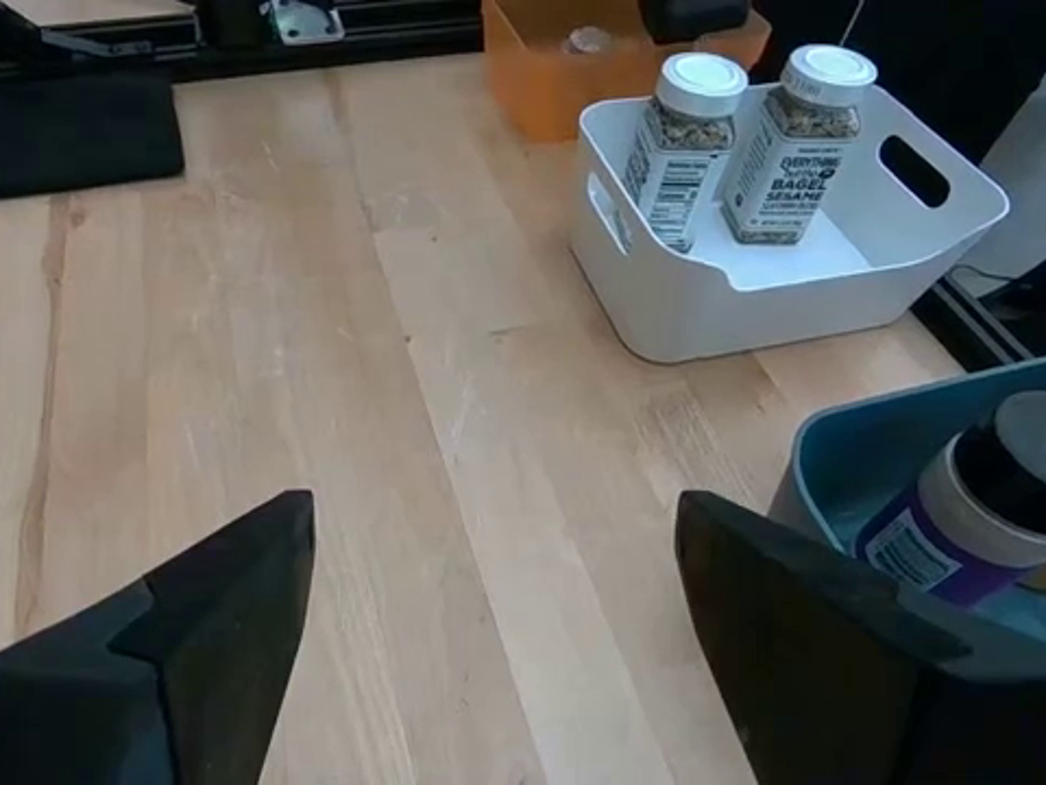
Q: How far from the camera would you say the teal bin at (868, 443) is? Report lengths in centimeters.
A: 29.5cm.
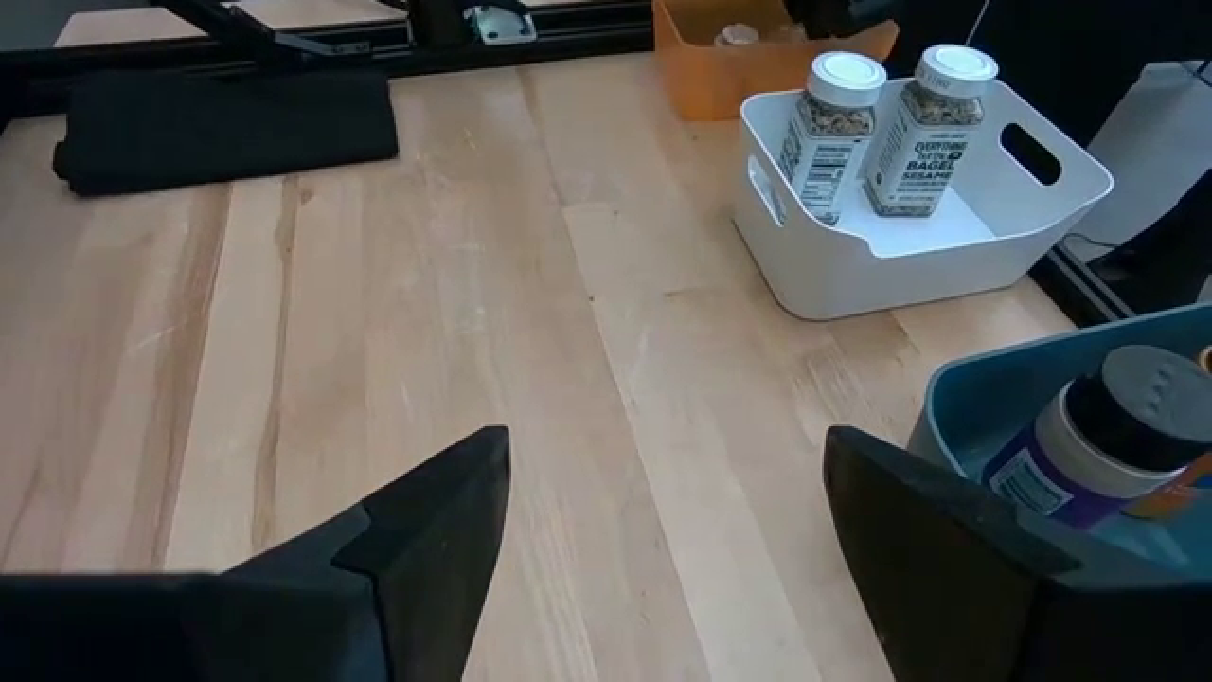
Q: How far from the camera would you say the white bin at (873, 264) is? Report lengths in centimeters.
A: 34.9cm.
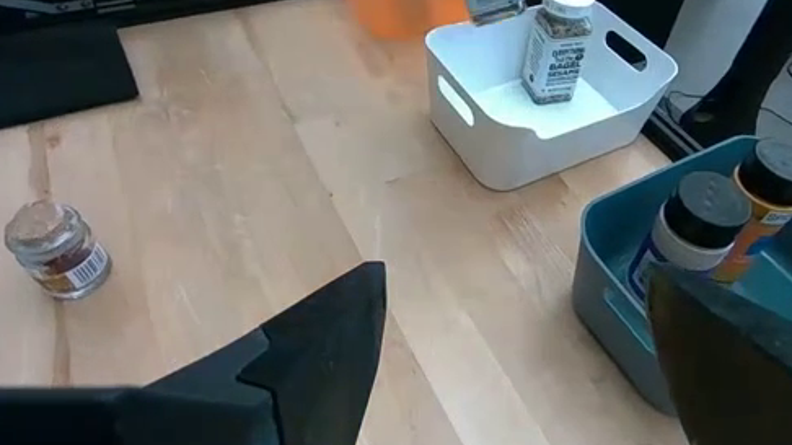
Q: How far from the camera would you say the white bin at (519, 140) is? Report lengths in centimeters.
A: 39.9cm.
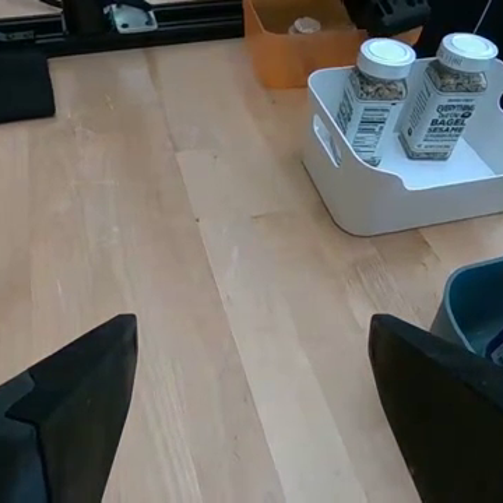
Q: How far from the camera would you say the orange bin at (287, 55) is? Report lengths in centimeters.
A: 49.4cm.
